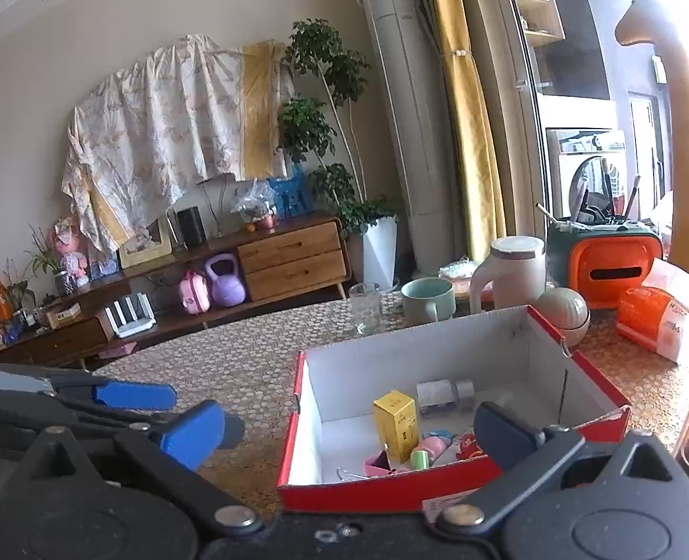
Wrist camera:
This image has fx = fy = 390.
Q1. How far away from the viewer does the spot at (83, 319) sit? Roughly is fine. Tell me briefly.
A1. Roughly 1.7 m.

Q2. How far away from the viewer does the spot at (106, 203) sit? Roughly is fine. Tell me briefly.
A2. Roughly 1.8 m.

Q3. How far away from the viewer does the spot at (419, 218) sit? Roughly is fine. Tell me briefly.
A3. Roughly 1.9 m.

